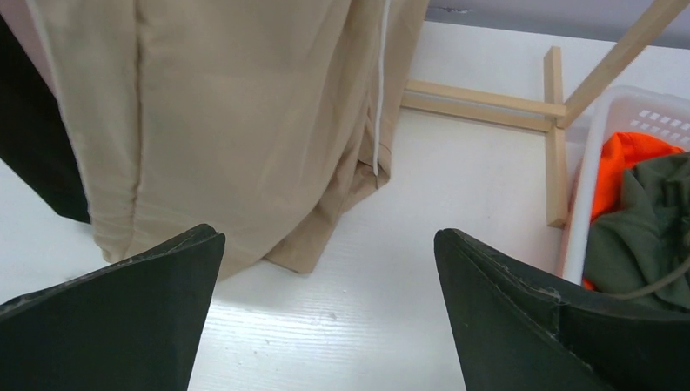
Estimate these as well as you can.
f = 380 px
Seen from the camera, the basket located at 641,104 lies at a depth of 393mm.
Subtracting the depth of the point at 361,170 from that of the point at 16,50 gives -210mm.
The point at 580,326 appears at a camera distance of 65mm.
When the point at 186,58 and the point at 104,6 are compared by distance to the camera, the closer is the point at 104,6.
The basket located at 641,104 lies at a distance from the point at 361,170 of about 298mm.
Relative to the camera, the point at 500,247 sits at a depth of 418mm.
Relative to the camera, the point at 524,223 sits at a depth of 433mm.
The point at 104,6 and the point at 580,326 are 148mm apart.
